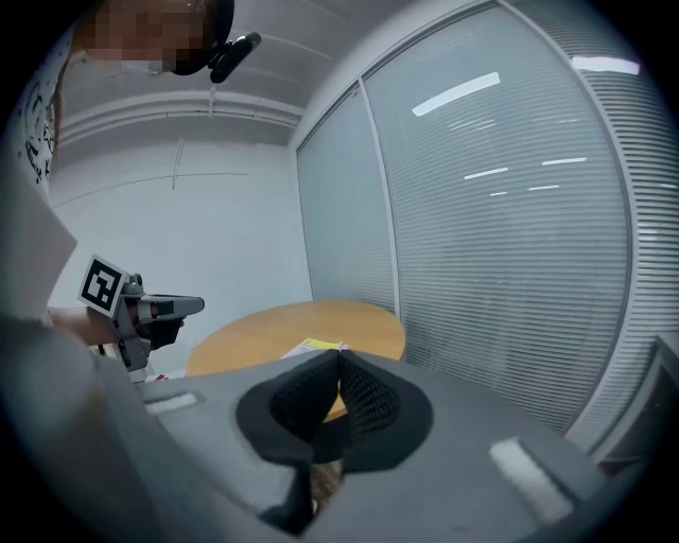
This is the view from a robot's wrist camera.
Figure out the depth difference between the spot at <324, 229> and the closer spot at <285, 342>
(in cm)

about 79 cm

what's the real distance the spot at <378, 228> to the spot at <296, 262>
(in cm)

about 112 cm

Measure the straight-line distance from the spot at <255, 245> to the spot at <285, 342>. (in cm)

about 130 cm

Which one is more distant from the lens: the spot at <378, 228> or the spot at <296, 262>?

the spot at <296, 262>

